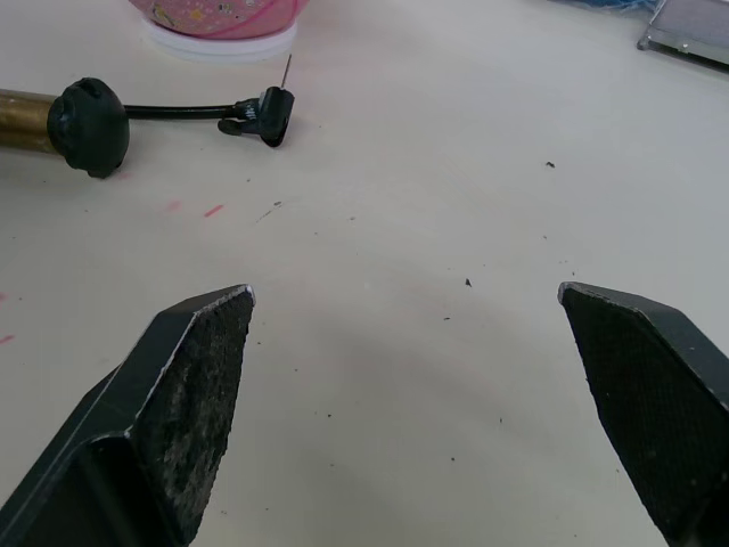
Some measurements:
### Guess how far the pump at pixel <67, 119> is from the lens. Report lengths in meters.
0.196 meters.

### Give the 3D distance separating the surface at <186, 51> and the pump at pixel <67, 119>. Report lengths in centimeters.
15.0 centimeters.

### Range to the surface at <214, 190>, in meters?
0.219 meters.

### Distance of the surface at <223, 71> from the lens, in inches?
12.0 inches.

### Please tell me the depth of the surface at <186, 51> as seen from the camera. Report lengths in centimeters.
31.7 centimeters.

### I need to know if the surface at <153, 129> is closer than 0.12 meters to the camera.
No.

